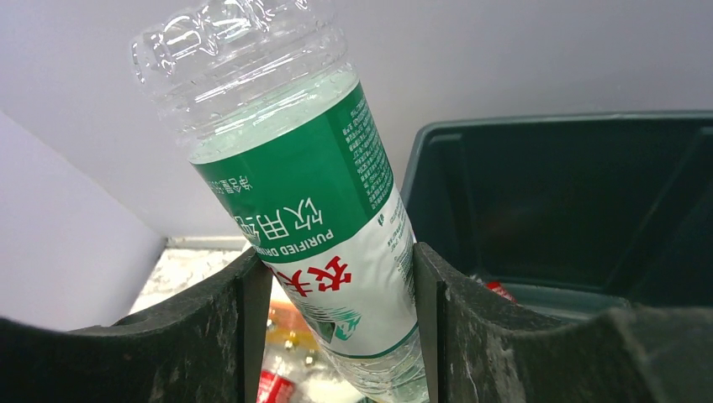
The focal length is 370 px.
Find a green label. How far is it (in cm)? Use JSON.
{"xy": [300, 189], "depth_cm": 10.2}
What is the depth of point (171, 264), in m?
0.882
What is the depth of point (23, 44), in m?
0.511
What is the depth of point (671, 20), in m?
0.345
